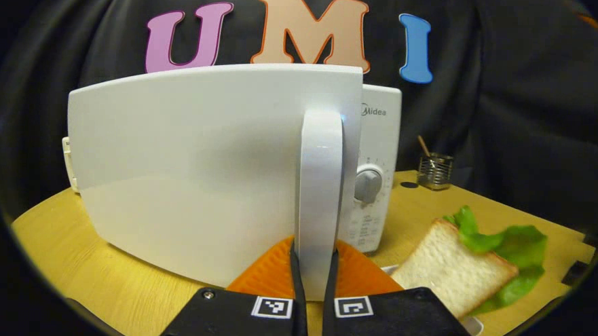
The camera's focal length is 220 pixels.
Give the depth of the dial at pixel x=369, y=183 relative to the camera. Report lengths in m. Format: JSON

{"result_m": 0.204}

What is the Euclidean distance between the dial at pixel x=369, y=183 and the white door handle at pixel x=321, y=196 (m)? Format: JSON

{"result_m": 0.121}

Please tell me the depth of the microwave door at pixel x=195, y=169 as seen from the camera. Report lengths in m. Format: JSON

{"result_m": 0.130}

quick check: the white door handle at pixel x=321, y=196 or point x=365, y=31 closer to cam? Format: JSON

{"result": "white door handle at pixel x=321, y=196"}

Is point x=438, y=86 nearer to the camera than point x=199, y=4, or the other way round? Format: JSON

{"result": "point x=199, y=4"}

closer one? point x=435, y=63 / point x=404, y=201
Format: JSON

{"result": "point x=404, y=201"}

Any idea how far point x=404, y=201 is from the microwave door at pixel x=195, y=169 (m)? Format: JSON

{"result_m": 0.443}

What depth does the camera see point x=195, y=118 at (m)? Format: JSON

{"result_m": 0.118}

